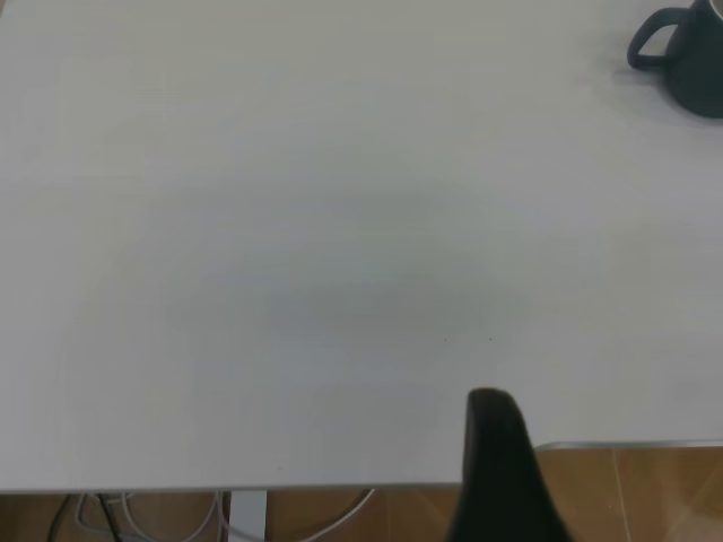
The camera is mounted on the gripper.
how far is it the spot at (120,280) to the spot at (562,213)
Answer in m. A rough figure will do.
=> About 0.34 meters, straight-line.
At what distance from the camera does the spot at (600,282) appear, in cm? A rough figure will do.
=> Depth: 51 centimeters.
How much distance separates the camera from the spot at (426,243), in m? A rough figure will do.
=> 0.53 meters.
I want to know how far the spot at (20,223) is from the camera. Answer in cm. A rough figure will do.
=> Roughly 54 centimeters.
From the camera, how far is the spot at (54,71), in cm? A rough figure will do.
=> That's 60 centimeters.
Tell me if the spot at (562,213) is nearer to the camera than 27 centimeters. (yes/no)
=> no
